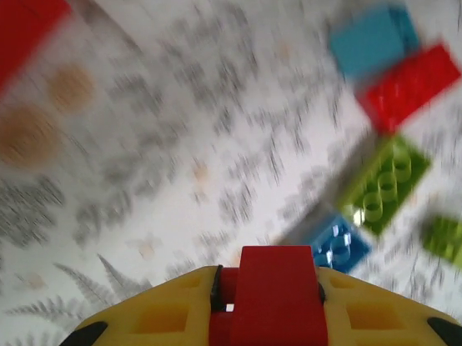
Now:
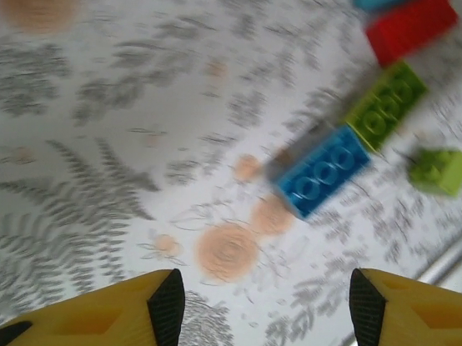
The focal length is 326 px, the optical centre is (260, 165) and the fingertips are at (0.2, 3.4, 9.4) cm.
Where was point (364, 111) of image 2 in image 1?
[360, 194]
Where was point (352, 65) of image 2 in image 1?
[345, 138]
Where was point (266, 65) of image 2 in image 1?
[251, 156]
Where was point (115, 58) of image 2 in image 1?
[103, 177]
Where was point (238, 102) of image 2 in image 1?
[228, 197]
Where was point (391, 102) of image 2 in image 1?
[391, 179]
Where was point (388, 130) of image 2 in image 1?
[388, 212]
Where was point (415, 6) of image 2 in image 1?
[411, 63]
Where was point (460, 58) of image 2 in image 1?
out of view
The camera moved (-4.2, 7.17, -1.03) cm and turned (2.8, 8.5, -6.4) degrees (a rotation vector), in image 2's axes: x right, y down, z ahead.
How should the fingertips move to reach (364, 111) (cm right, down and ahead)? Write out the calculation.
Same point in image 1: (360, 194)
Lens distortion: small
With the camera's turn undone = (360, 194) rotated by (-2.8, -8.5, 6.4) degrees = (305, 217)
Disparity in y = 217 - 111 = 106 px
Pixels from centre = 217 - 165 = 52 px
Depth = (focal length * move down - pixels from centre * move ahead) / disparity = (326 * 7.17 - 52 * (-1.03)) / 106 = (2337.42 - (-53.56)) / 106 = 2390.98 / 106 = 22.6 cm
Right of the camera = (x - centre x) * depth / focal length = (364 - 260) * 22.6 / 326 = 7.2 cm
Down from the camera = (y - centre y) * depth / focal length = (111 - 165) * 22.6 / 326 = -3.7 cm
Offset = (right, down, depth) - fingertips = (7.2, -3.7, 22.6) - (0.2, 3.4, 9.4) = (7.0, -7.1, 13.2) cm
If I closed now, would that point be between the fingertips? no
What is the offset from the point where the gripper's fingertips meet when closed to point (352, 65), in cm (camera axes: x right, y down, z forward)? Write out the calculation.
Same point in image 1: (345, 138)
Lens distortion: small
With the camera's turn undone = (345, 138) rotated by (-2.8, -8.5, 6.4) degrees = (296, 161)
Disparity in y = 161 - 65 = 96 px
Pixels from centre = 161 - 165 = -4 px
Depth = (focal length * move down - pixels from centre * move ahead) / disparity = (326 * 7.17 - (-4) * (-1.03)) / 96 = (2337.42 - 4.12) / 96 = 2333.3 / 96 = 24.3 cm
Right of the camera = (x - centre x) * depth / focal length = (352 - 260) * 24.3 / 326 = 6.9 cm
Down from the camera = (y - centre y) * depth / focal length = (65 - 165) * 24.3 / 326 = -7.5 cm
Offset = (right, down, depth) - fingertips = (6.9, -7.5, 24.3) - (0.2, 3.4, 9.4) = (6.7, -10.9, 14.9) cm
If I closed now, would that point be between the fingertips? no
